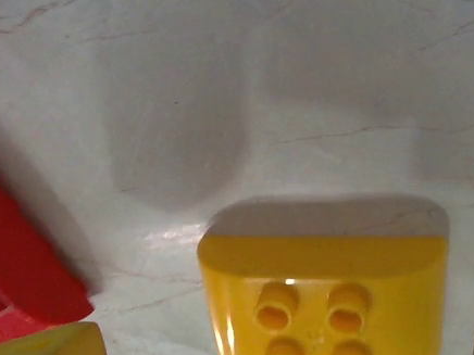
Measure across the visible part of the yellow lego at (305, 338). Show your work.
True size ≈ 5.7 cm
Edges: (215, 337), (440, 340)
Size in pixels = sqrt((440 - 215)^2 + (340 - 337)^2) = 225 px
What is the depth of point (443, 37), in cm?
8.7
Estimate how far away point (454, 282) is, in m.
0.11
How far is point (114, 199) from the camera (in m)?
0.12
